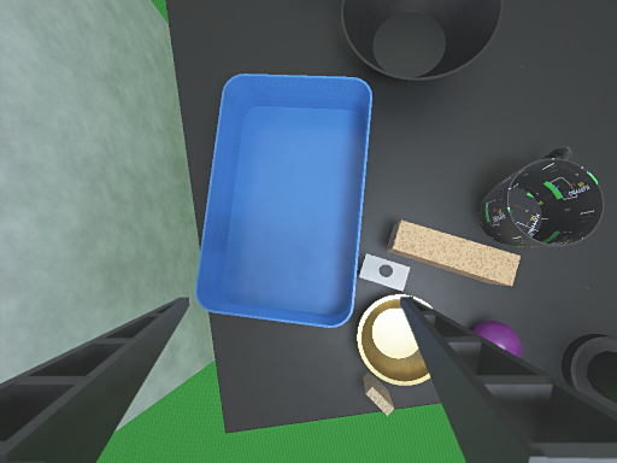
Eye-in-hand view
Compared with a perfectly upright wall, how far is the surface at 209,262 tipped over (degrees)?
0
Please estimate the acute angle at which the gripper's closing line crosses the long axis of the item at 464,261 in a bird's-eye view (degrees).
19
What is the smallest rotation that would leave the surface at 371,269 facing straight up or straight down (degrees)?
0
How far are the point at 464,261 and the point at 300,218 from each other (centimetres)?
22.7
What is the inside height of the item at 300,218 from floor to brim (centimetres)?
8.0
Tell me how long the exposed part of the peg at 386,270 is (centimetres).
0.9
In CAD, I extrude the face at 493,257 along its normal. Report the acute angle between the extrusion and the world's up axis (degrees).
0
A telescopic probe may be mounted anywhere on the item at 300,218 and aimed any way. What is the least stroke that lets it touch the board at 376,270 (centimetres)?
0.6
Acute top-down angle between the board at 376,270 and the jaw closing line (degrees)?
19
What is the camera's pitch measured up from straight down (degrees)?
9
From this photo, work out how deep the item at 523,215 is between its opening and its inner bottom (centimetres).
9.2
